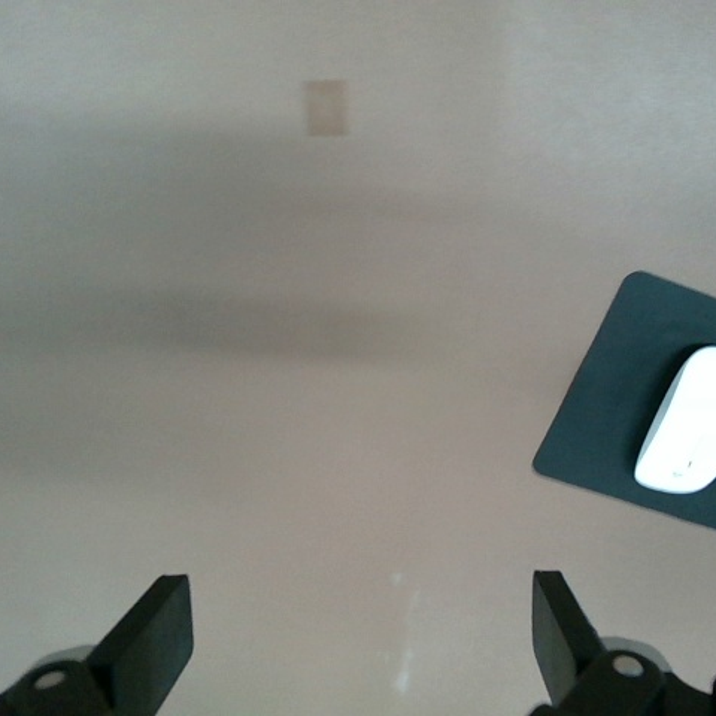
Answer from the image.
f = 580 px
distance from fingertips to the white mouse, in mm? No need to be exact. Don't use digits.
Two hundred ninety-nine millimetres.
